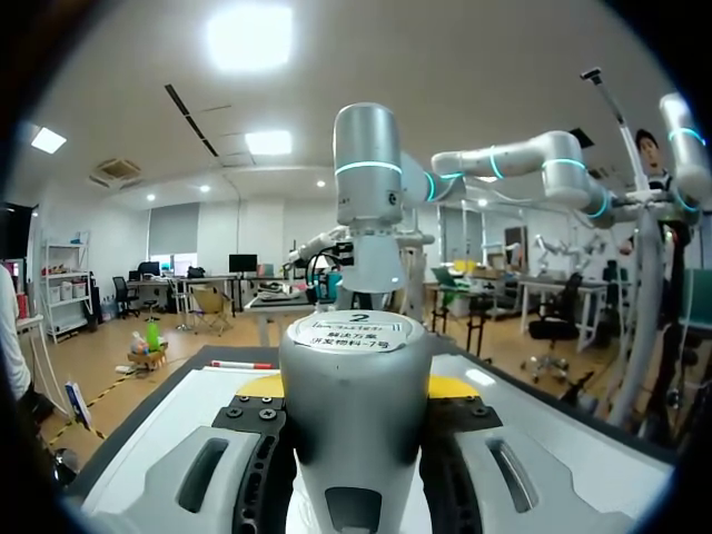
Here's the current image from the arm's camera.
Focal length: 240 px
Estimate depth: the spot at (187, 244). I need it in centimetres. 412.6
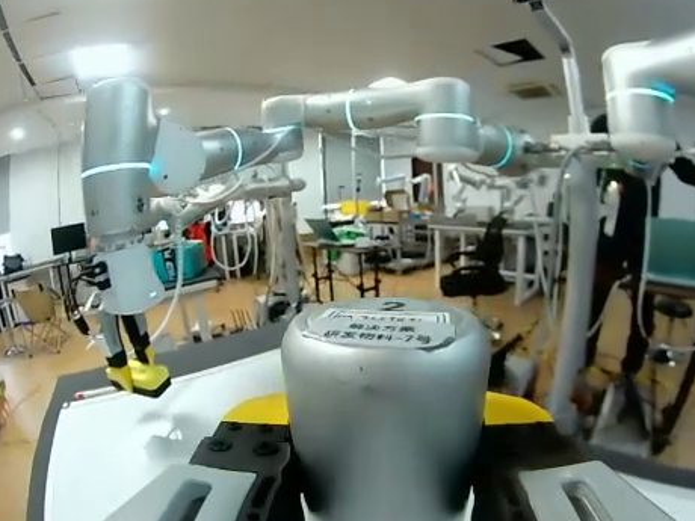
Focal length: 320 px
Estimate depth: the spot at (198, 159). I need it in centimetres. 42.7
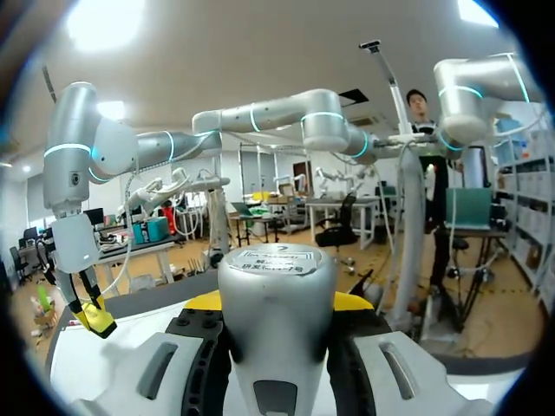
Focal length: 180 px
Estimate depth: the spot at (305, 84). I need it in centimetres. 227.5
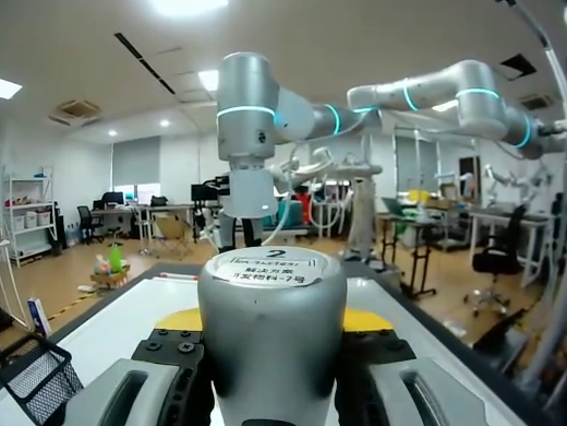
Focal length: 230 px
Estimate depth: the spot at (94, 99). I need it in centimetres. 243.2
